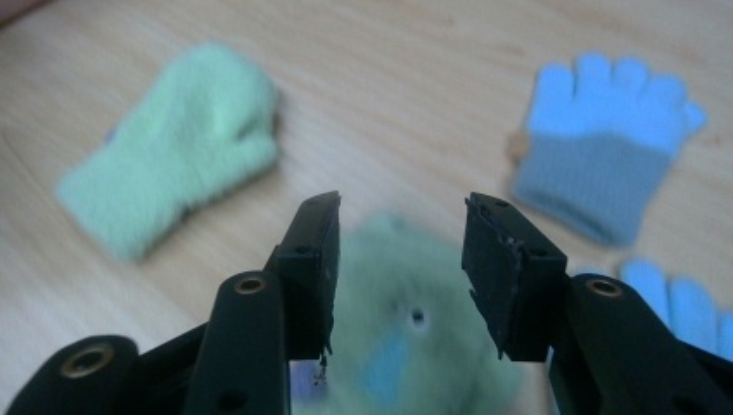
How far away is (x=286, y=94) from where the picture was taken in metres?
0.219

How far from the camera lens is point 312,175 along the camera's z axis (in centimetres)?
19.4

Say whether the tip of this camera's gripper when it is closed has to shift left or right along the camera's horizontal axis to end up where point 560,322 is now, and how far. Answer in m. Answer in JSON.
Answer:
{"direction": "right", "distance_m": 0.028}

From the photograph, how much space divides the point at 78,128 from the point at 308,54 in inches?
5.38

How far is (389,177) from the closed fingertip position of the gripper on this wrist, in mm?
84

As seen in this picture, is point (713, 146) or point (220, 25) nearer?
point (713, 146)

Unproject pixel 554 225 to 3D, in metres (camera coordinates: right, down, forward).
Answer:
(0.091, 0.009, 0.181)

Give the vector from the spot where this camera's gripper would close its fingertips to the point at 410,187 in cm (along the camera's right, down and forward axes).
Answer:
(1.4, -1.6, 7.8)

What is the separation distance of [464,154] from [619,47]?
0.457ft

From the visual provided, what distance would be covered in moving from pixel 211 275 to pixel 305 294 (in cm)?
11.3

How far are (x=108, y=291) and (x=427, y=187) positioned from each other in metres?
0.156

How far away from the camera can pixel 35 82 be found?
222 mm

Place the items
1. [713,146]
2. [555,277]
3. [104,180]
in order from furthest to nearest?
[713,146] → [104,180] → [555,277]

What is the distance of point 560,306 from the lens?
2.79 inches

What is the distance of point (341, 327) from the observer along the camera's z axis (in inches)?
6.20

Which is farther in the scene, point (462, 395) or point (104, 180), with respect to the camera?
point (104, 180)

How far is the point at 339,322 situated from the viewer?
6.24 inches

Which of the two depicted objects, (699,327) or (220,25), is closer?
(699,327)

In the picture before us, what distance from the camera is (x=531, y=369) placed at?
0.500ft

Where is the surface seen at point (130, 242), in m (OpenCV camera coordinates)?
(-0.102, 0.016, 0.161)

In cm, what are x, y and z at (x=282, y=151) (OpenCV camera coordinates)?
(-4.4, -3.0, 20.1)

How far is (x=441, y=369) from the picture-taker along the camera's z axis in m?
0.151

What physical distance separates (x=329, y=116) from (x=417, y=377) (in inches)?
5.52

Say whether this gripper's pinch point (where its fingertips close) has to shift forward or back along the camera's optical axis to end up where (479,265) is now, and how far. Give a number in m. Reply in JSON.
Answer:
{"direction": "back", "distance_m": 0.021}

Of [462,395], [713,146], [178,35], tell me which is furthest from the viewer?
[178,35]

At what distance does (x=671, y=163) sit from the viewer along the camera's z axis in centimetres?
18.5

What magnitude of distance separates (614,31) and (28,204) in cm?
35.7
